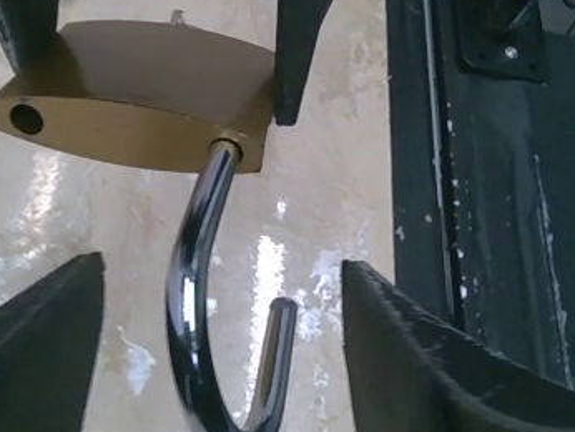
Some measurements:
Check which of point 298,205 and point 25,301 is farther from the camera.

point 298,205

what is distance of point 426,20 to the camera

0.473 m

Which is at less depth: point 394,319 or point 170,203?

point 394,319

